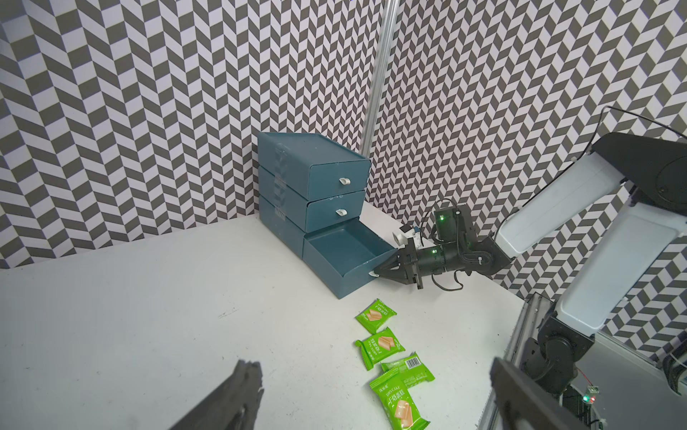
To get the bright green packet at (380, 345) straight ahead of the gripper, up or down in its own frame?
For pointing at the bright green packet at (380, 345), the required vertical shift in the gripper frame is down.

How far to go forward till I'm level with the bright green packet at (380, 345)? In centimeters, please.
Along the tool axis, the bright green packet at (380, 345) sits beyond the tool tip by 23.8 cm.

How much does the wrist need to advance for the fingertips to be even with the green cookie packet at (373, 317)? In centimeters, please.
The forward offset of the green cookie packet at (373, 317) from the gripper's fingertips along the gripper's pointing direction is 29.5 cm.

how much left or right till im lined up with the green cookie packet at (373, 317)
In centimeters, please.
To line the gripper up with the green cookie packet at (373, 317), it needs to move 2.2 cm right.

